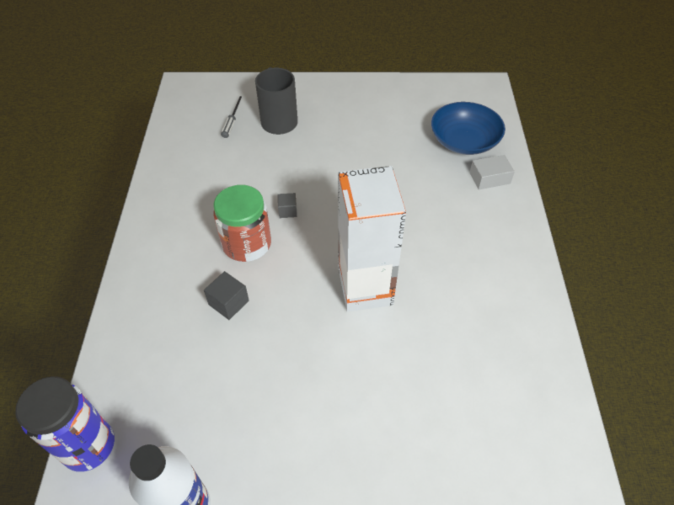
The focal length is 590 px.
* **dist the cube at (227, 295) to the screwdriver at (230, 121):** 39.2cm
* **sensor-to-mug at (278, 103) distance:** 100.4cm
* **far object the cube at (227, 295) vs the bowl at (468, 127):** the bowl
